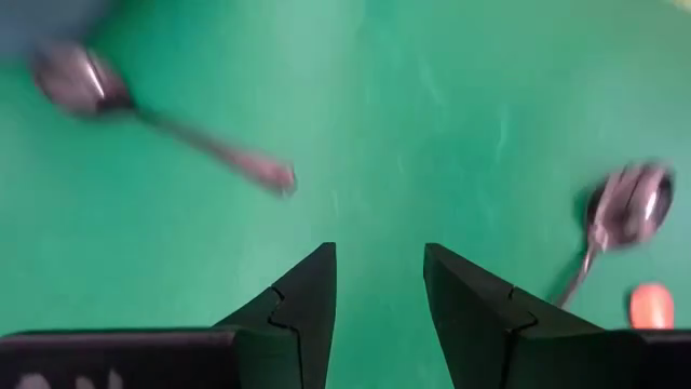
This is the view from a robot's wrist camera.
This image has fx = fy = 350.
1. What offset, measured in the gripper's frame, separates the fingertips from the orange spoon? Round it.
I'd say 15 centimetres right, 7 centimetres down and 6 centimetres forward.
